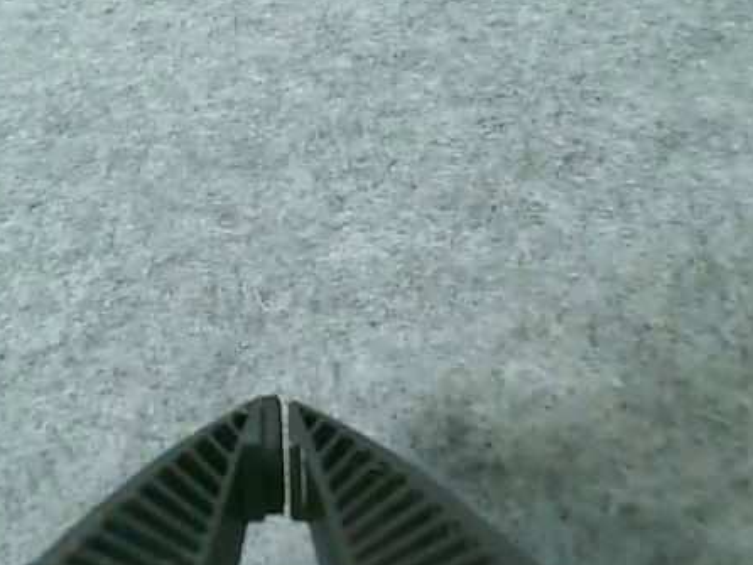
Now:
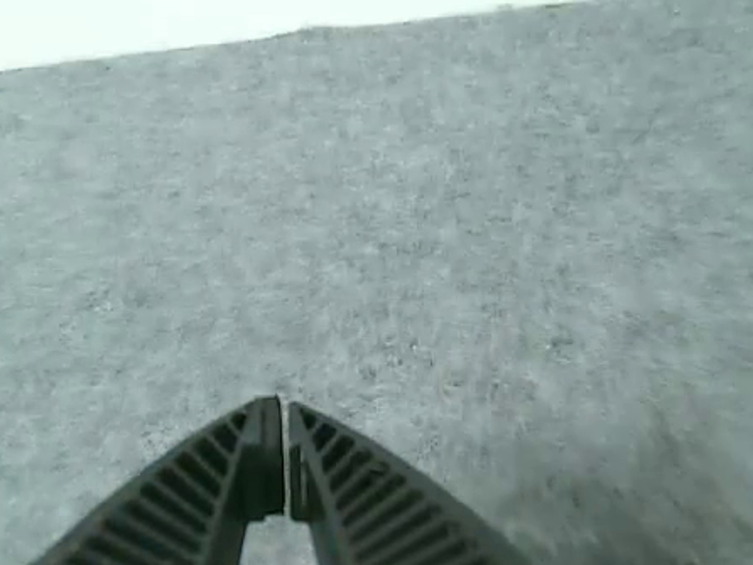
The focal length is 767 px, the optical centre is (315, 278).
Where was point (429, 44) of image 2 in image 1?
out of view
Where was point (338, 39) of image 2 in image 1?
out of view
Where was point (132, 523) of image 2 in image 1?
on the gripper
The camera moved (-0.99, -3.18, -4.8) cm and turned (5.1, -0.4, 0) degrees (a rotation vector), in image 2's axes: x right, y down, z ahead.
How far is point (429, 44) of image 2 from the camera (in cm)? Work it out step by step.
Match in image 1: out of view, so can't triangulate
Estimated depth ≈ 34.9 cm
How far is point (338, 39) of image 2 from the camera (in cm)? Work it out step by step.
Match in image 1: out of view, so can't triangulate
Estimated depth ≈ 36.3 cm
